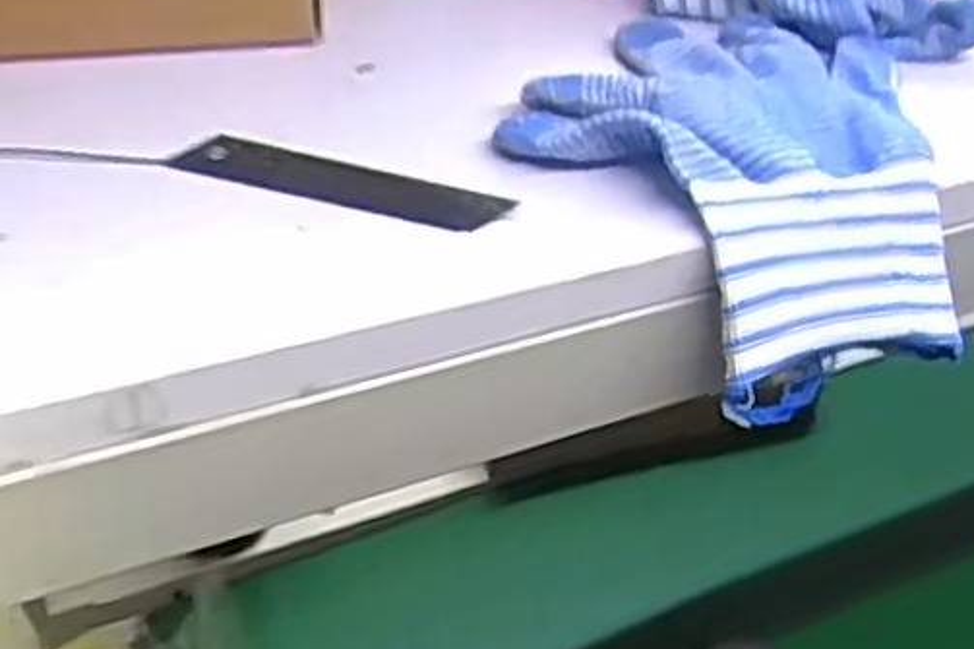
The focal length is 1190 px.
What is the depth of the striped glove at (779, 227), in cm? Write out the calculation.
Edges: (492, 144), (929, 144)
Real span ≈ 14.2 cm
Span in pixels = 929 − 492 = 437 px
Depth = focal length × real span / span in pixels = 1190 × 14.2 / 437 = 38.7 cm
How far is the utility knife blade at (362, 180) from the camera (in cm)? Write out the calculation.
Edges: (186, 149), (500, 219)
Real span ≈ 9.3 cm
Span in pixels = √((500 − 186)² + (219 − 149)²) = 322 px
Depth = focal length × real span / span in pixels = 1190 × 9.3 / 322 = 34.4 cm
